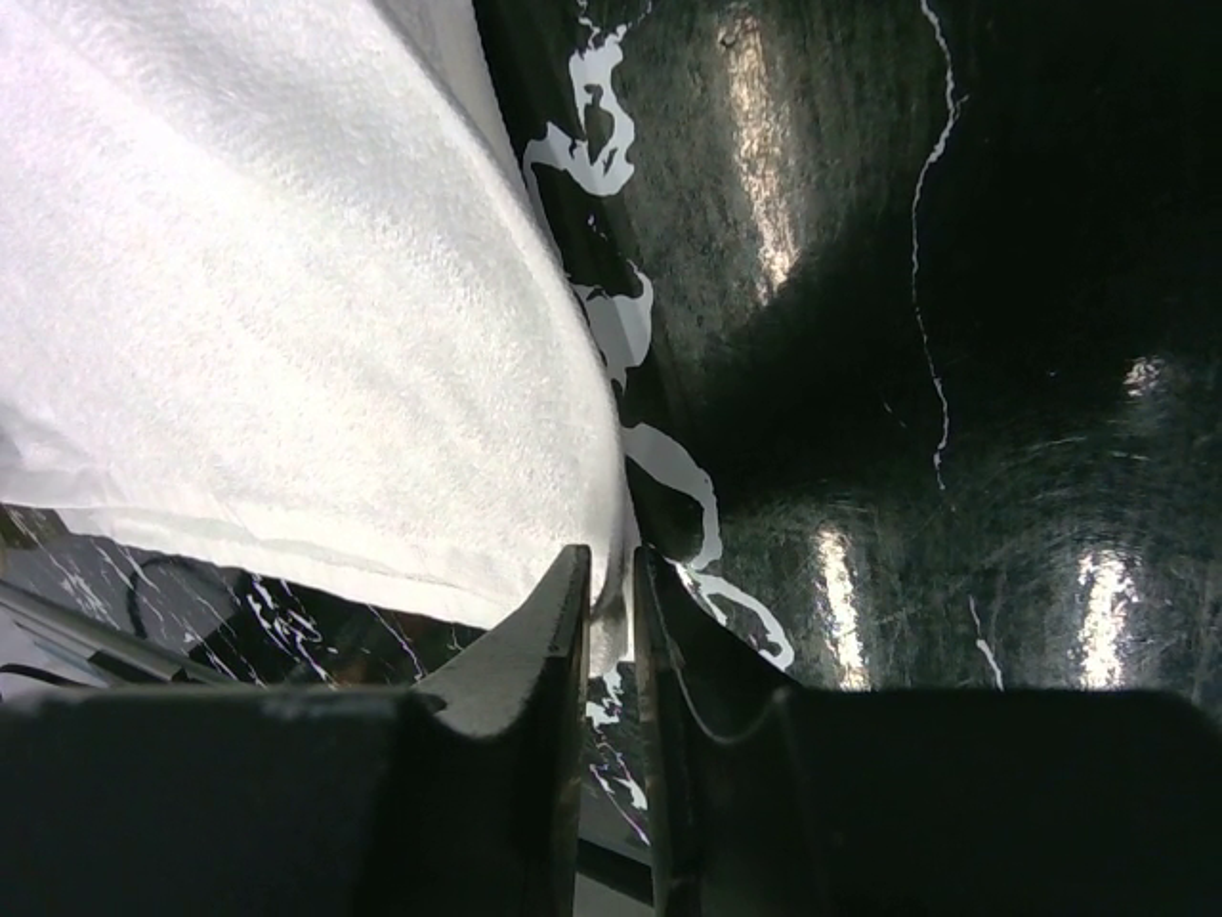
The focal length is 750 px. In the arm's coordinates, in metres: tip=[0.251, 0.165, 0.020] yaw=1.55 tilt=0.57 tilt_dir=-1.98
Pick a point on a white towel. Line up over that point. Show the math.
White towel: pixel (298, 358)
Spot straight below the gripper: (625, 545)
Offset right in the picture ~ -0.086 m
Offset up in the picture ~ 0.020 m
Picture right, in the arm's axes = (cos(yaw), sin(yaw)) = (cos(1.55), sin(1.55)) = (0.021, 1.000)
Picture up, in the arm's axes = (-sin(yaw), cos(yaw)) = (-1.000, 0.021)
Move = offset right * picture right + offset up * picture up = -0.086 * (0.021, 1.000) + 0.020 * (-1.000, 0.021) = (-0.022, -0.086) m
Goal = tip + move = (0.251, 0.165) + (-0.022, -0.086) = (0.229, 0.079) m
Length of the move = sqrt((-0.022)**2 + (-0.086)**2) = 0.089 m
Lined up to begin with (within 0.02 m)? 0.089 >= 0.02, so no
